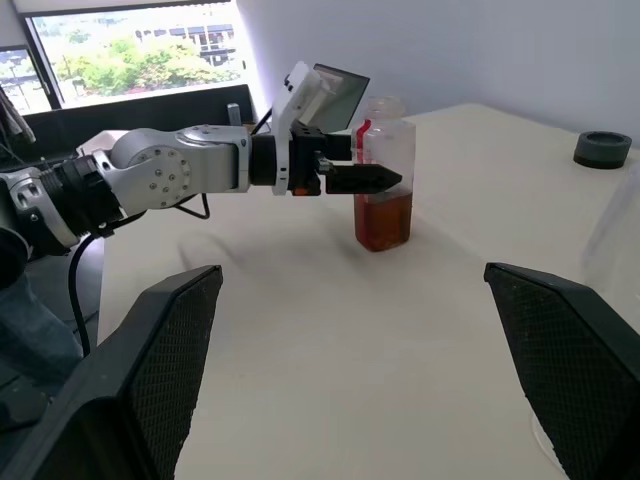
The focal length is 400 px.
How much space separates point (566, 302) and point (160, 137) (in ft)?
1.089

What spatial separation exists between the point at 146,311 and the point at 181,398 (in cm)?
1.8

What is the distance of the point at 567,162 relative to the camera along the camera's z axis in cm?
57.4

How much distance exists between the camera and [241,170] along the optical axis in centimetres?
36.4

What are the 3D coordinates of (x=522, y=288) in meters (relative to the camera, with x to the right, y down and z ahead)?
(0.045, 0.010, 0.086)

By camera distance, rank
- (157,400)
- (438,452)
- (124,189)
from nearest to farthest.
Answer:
(157,400) < (438,452) < (124,189)

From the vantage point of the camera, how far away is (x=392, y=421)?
0.259 meters

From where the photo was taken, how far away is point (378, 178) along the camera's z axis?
378 mm

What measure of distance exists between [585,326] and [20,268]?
0.357 m

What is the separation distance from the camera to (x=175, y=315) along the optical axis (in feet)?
0.237

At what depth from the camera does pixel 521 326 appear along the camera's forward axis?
8.6 cm

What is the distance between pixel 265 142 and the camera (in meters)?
0.365

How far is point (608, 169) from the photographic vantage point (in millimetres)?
544

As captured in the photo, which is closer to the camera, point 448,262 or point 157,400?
point 157,400

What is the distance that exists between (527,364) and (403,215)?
339 millimetres

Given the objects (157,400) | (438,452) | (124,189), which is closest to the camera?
(157,400)

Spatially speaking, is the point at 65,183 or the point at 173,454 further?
the point at 65,183

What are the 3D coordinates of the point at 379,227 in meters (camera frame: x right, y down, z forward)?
(0.067, -0.013, 0.411)

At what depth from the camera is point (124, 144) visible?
0.326 m

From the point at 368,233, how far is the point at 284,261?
9.3 centimetres

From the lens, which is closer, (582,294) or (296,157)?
(582,294)

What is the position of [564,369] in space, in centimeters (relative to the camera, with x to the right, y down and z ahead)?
(4.5, 2.4, 7.1)
